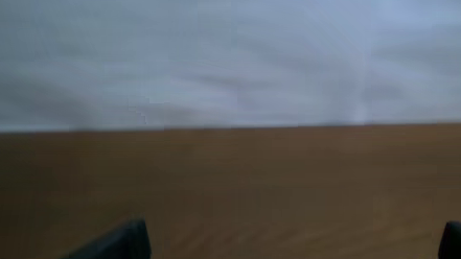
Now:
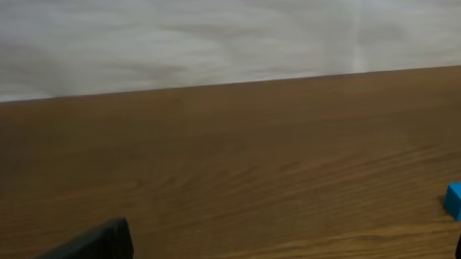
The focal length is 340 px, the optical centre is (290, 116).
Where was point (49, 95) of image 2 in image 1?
[68, 127]
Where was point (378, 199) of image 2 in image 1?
out of view
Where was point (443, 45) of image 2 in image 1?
[439, 104]
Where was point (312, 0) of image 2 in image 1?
[320, 61]
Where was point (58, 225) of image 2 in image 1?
out of view
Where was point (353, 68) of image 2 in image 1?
[353, 119]
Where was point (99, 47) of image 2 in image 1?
[118, 90]
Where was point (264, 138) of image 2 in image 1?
[265, 199]
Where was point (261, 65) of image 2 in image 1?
[267, 112]
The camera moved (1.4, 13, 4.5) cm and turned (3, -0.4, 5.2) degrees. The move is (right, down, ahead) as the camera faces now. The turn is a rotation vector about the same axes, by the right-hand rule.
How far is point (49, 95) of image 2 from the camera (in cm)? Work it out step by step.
Same point in image 1: (68, 127)
Lens distortion: small
Without the rotation = (68, 127) rotated by (-3, 0.4, -5.2) degrees = (73, 165)
Disparity in y = 165 - 95 = 70 px
Pixels from centre = 165 - 116 = 49 px
Depth = (focal length · move down - pixels from centre · move ahead) / disparity = (340 · 13 - 49 · 4.5) / 70 = (4420 - 220.5) / 70 = 4199.5 / 70 = 60.0 cm
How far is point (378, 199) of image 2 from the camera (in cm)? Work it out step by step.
Same point in image 1: out of view, so can't triangulate
Depth by eye ≈ 36.5 cm
